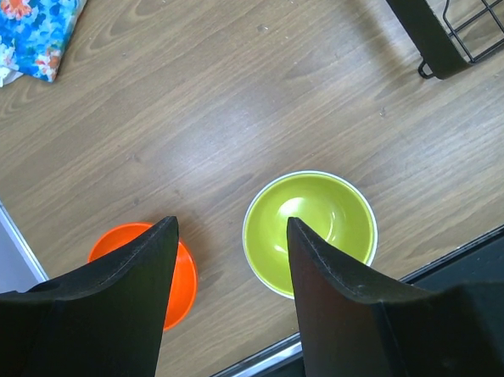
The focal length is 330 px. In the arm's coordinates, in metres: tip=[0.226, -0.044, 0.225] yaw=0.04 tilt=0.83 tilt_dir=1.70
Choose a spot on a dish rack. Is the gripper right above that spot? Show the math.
Dish rack: at (457, 25)
Going straight down, the gripper lands at: (253, 196)
Offset right in the image ≈ 0.198 m
Offset up in the image ≈ 0.165 m
Image right, in the arm's axes = (cos(yaw), sin(yaw)) = (cos(0.04), sin(0.04)) = (0.999, 0.040)
Image up, in the arm's axes = (-sin(yaw), cos(yaw)) = (-0.040, 0.999)
Move = offset right · image right + offset up · image up = 0.198 · (0.999, 0.040) + 0.165 · (-0.040, 0.999) = (0.191, 0.173) m
Goal = tip + move = (0.226, -0.044) + (0.191, 0.173) = (0.417, 0.129) m
Length of the move = √(0.191² + 0.173²) = 0.258 m
Lined up (within 0.02 m)? 0.258 ≥ 0.02, so no
